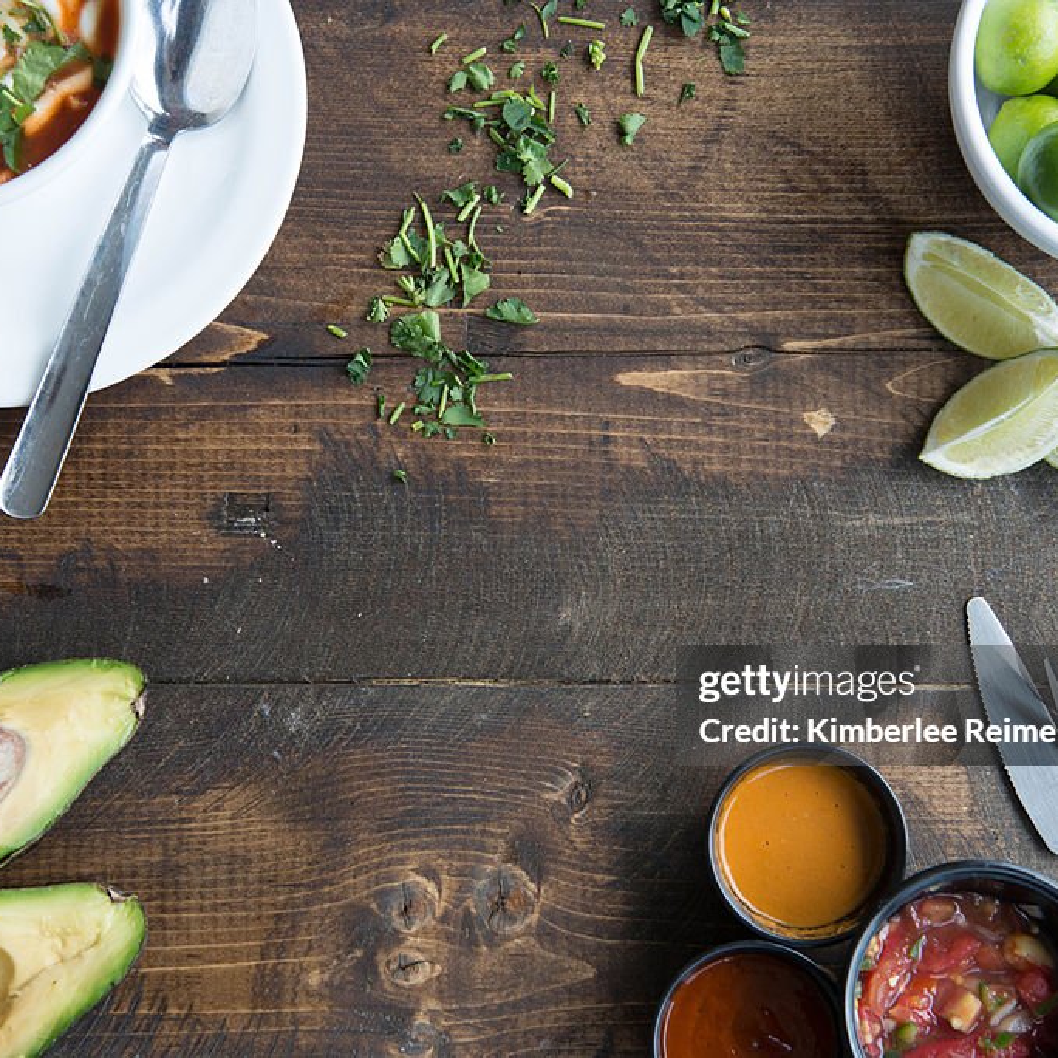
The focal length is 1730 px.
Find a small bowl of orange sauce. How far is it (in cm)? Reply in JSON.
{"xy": [806, 843], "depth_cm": 52.7}
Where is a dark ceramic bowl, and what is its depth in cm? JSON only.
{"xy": [890, 845], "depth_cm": 52.6}
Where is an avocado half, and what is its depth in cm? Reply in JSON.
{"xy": [27, 798], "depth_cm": 50.8}
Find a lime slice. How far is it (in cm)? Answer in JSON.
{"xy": [1007, 416], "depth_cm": 54.3}
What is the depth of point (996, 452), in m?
0.55
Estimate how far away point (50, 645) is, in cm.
54.8
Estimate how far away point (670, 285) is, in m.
0.56
